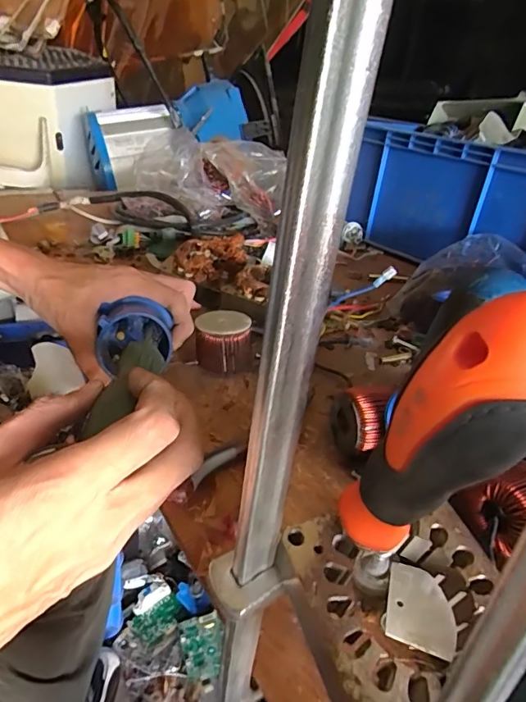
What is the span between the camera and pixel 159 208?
2.475 feet

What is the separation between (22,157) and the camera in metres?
1.308

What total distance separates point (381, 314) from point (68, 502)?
45.0 cm

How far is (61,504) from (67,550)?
2.3 cm

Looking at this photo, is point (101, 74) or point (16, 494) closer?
point (16, 494)

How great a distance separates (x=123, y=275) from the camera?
1.261 ft

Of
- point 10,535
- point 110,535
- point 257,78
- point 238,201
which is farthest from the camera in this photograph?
point 257,78

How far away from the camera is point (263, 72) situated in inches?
50.79

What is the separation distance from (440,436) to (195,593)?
96.1 cm

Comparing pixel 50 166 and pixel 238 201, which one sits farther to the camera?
pixel 50 166

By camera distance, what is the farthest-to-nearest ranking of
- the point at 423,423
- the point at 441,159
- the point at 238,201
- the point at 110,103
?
the point at 110,103 → the point at 238,201 → the point at 441,159 → the point at 423,423

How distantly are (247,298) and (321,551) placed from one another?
1.126 ft

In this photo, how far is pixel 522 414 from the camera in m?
0.096

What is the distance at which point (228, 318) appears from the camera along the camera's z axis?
0.430 m

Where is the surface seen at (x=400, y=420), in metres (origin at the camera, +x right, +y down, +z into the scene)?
(0.036, 0.018, 0.119)

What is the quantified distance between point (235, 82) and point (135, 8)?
820mm

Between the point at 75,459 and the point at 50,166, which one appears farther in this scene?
the point at 50,166

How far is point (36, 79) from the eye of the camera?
1246mm

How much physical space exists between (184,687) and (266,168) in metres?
0.957

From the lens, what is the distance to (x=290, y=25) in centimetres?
164.1

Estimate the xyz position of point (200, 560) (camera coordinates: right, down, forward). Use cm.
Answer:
(-3.6, 12.1, 26.3)

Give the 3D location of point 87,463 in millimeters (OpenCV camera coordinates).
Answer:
(-69, 44, 179)

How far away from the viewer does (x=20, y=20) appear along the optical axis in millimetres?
1391
